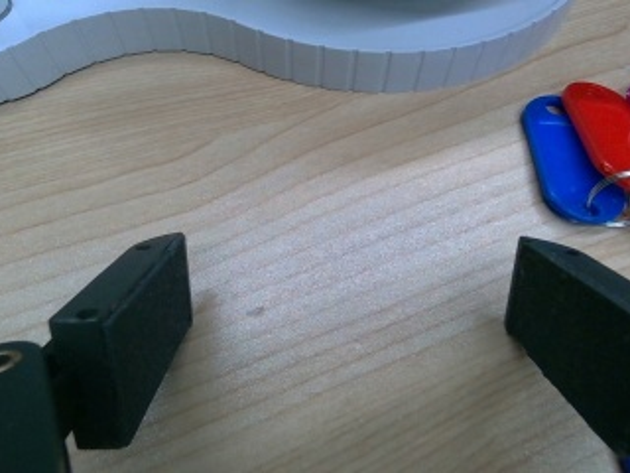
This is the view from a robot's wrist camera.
I'd like the distance from the camera to the blue tag at 566,156. I need it in centimetres. A rough figure will do. Answer: 12 cm.
If I'm looking through this camera, how far away is pixel 382,192? I need it in centimetres. A rough figure will do. Answer: 12 cm.
